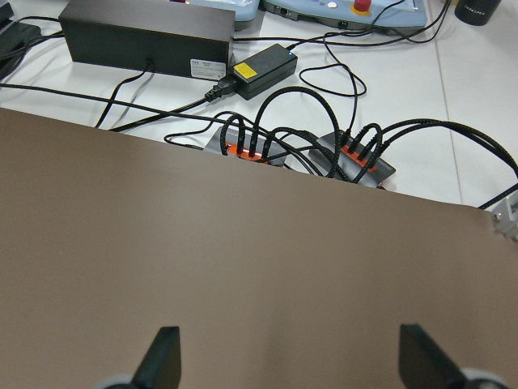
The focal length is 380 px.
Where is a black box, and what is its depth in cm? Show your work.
Position in the image: (186, 40)
Edge pixels: (61, 23), (231, 46)
Apparent size = √((231 − 61)² + (46 − 23)²) = 172 px
Real size ≈ 21.6 cm
Distance from the camera = focal length × real size ÷ apparent size = 380 × 21.6 ÷ 172 = 47.7 cm
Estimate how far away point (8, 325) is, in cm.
25.8
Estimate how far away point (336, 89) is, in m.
0.567
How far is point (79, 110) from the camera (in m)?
0.473
